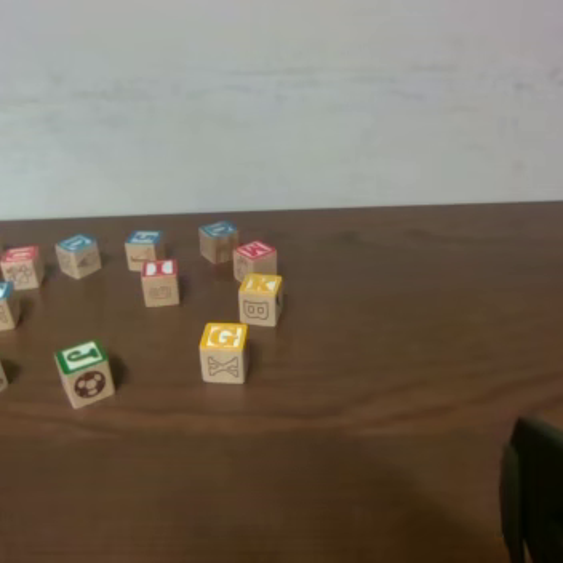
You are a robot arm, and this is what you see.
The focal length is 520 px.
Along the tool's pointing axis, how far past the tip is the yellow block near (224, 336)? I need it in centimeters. 23.9 cm
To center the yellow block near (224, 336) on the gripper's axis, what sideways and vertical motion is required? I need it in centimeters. left 0.6 cm and down 10.9 cm
